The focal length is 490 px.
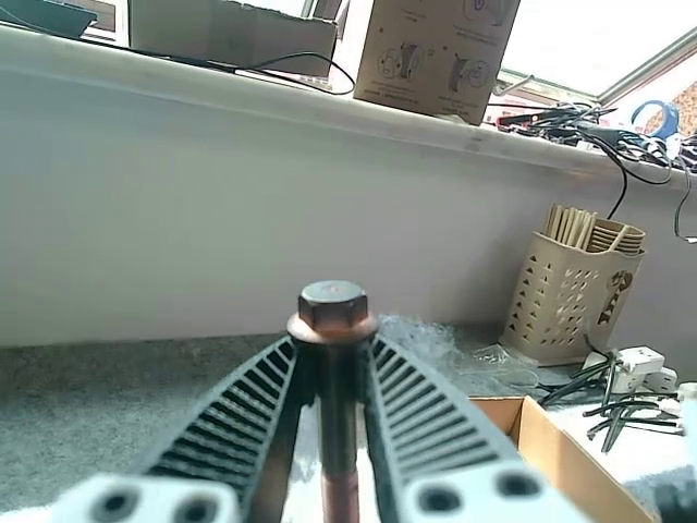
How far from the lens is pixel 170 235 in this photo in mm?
473

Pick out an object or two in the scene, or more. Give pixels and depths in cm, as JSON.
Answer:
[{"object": "basket", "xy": [572, 288], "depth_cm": 59.6}]

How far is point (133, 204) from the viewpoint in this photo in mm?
448

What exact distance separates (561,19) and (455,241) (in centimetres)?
92.5

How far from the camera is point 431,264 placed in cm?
63.5

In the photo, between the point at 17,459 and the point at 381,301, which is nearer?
the point at 17,459

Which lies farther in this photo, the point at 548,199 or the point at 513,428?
the point at 548,199

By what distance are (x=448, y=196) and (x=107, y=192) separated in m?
0.38

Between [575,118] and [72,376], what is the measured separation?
0.72m

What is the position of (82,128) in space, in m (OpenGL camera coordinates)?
(-0.220, 0.110, -0.408)

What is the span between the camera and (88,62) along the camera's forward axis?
1.240 ft

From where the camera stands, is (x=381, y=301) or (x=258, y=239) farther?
(x=381, y=301)

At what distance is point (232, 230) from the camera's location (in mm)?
498

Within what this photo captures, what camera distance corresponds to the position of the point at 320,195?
528mm

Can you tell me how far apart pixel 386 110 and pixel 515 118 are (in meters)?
0.29

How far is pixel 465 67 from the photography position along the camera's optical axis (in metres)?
0.59

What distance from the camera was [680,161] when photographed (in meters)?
0.79

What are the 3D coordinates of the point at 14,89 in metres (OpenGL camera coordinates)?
(-0.257, 0.132, -0.379)
